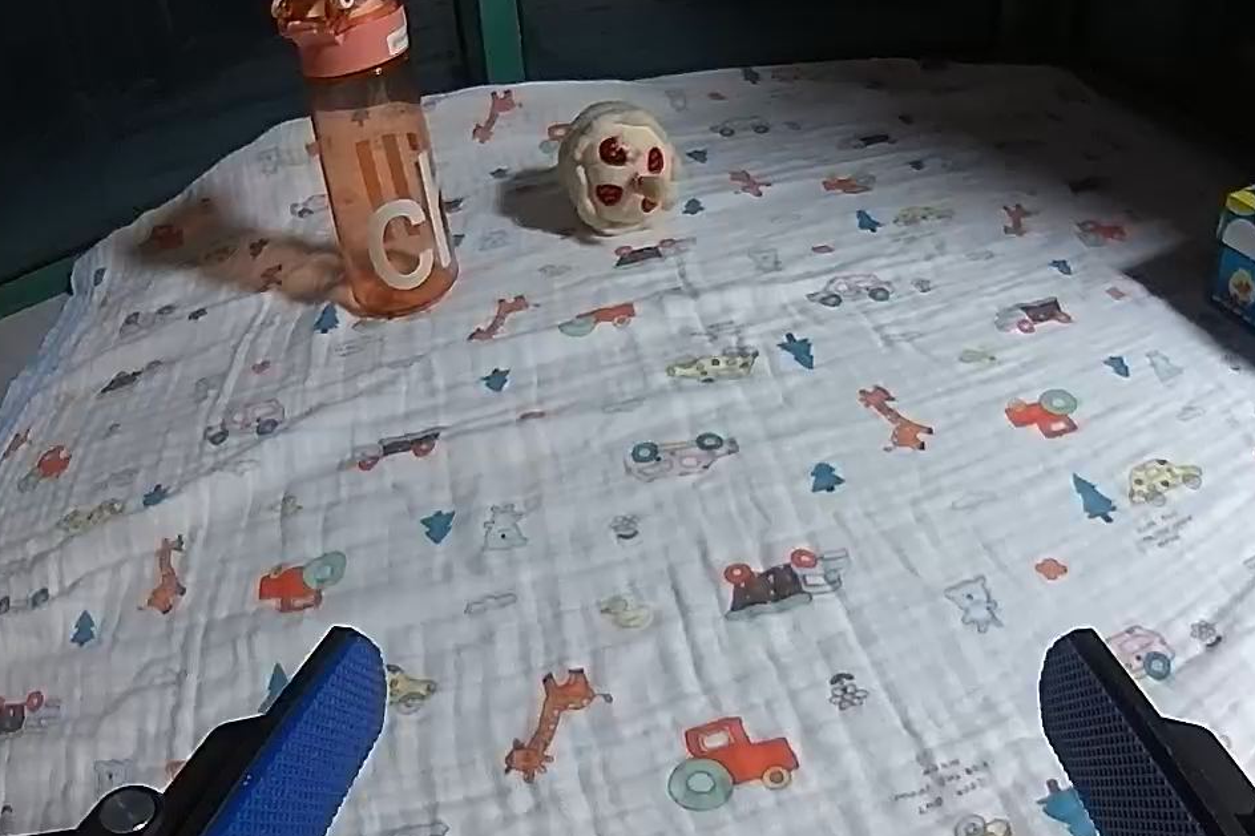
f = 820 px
width of the small round plush toy near [614, 156] in scene: 75mm
farther from lens, the bottle near [348, 29] or the small round plush toy near [614, 156]: the small round plush toy
3D distance between the bottle near [348, 29] and the small round plush toy near [614, 156]: 196mm
